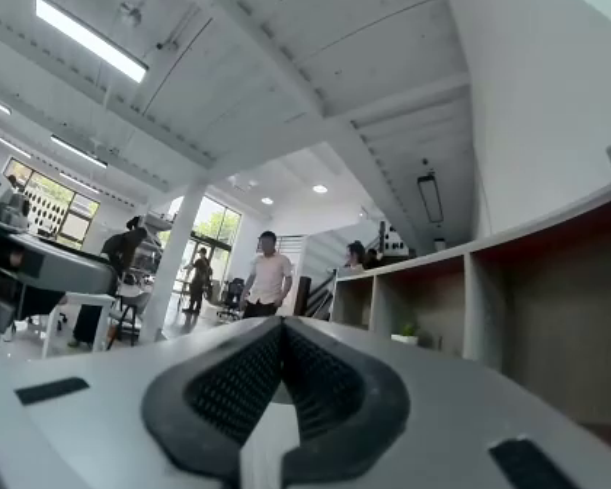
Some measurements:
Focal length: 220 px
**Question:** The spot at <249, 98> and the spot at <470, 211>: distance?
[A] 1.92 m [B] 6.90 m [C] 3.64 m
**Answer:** [C]

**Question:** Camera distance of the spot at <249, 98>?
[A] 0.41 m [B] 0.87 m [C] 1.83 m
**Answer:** [C]

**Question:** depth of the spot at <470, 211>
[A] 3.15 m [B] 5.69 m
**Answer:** [A]

